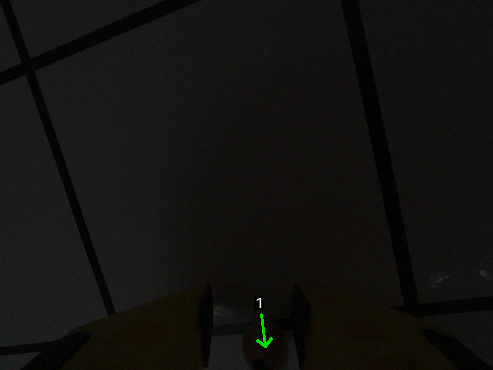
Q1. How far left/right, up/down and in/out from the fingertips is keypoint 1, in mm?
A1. Right: 4 mm / down: 9 mm / back: 9 mm.

